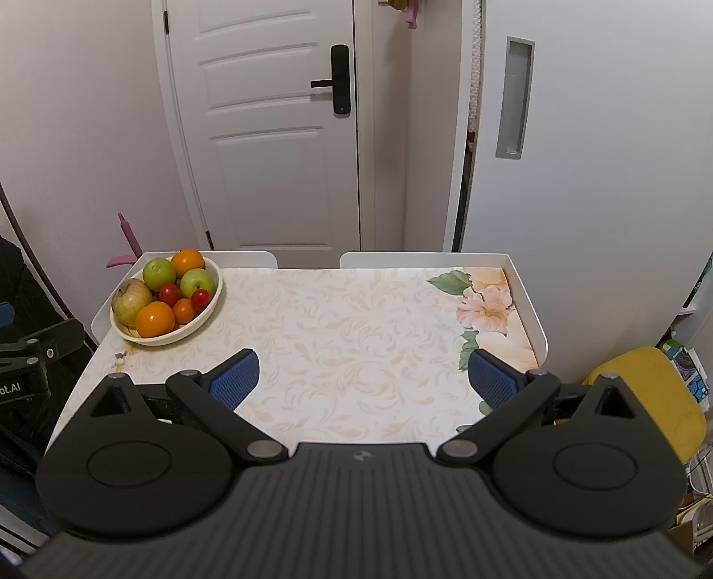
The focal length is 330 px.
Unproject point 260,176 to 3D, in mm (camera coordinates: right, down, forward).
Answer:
(-431, -419, 1345)

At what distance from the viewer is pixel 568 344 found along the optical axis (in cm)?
78.1

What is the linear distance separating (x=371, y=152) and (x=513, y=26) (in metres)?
0.952

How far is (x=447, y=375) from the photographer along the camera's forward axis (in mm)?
376

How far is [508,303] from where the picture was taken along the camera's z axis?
1.530 ft

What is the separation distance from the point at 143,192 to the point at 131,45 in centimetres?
61.2

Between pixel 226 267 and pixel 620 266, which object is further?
pixel 620 266

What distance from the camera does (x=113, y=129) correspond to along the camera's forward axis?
842 mm

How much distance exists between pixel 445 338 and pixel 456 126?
0.315 meters

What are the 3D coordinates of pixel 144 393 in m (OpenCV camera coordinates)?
(-0.061, 0.034, 0.075)

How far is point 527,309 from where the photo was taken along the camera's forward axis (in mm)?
416

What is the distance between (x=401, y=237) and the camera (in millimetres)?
1527

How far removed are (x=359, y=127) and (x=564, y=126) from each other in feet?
2.967

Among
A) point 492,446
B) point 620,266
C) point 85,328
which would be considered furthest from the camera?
point 85,328

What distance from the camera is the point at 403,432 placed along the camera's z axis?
32.0 cm

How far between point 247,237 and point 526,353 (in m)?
1.418

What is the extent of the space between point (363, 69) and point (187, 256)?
3.192 ft

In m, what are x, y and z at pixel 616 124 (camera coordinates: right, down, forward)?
(0.453, -0.263, 0.411)

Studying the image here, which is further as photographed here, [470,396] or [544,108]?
[544,108]

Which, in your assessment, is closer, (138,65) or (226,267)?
(226,267)

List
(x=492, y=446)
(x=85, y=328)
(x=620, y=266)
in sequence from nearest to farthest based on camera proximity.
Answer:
1. (x=492, y=446)
2. (x=620, y=266)
3. (x=85, y=328)

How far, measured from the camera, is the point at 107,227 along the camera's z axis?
886 millimetres

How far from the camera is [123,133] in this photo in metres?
0.902
